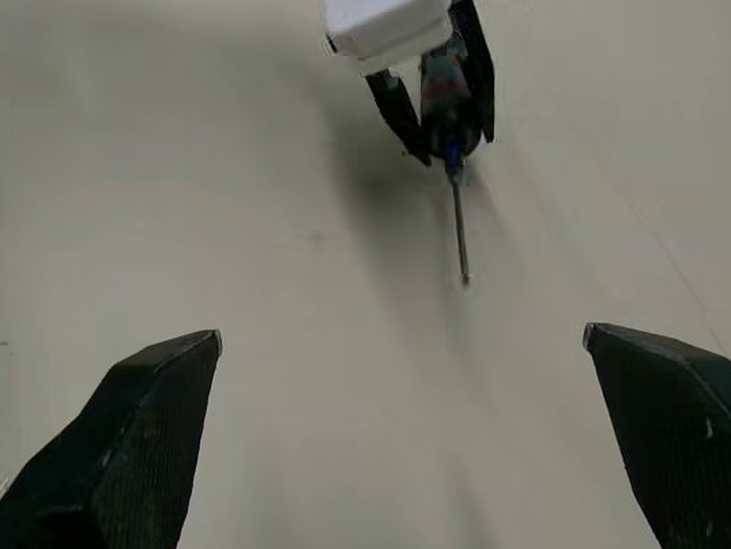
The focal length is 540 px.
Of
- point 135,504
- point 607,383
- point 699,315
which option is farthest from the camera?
point 699,315

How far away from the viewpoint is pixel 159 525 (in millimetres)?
70

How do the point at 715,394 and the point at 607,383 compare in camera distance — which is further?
the point at 607,383

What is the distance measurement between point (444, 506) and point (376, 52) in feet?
0.64

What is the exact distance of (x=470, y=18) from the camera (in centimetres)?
27.0

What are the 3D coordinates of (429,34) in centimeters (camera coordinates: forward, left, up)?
(20.4, -2.4, 8.9)

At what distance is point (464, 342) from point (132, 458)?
24.2cm

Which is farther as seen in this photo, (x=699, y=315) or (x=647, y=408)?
(x=699, y=315)

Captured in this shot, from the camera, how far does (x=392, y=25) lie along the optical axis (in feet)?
0.65

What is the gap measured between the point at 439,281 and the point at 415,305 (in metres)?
0.02

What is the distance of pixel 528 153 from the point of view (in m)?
0.38

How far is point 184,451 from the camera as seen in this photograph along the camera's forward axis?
0.08 m

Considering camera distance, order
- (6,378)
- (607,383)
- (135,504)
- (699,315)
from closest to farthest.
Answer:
(135,504) < (607,383) < (6,378) < (699,315)

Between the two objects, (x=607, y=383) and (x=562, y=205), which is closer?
(x=607, y=383)

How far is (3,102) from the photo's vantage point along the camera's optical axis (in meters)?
0.30

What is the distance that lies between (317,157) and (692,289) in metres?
0.26

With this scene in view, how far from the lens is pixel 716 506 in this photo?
0.07 metres

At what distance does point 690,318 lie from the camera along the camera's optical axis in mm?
350

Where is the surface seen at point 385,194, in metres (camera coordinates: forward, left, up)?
(0.327, -0.012, 0.048)

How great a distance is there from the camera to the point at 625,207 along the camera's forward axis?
0.39 metres

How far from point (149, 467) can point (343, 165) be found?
0.28 m

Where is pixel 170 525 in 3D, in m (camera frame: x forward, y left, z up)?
(0.074, 0.028, -0.035)

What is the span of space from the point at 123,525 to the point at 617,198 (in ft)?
1.30
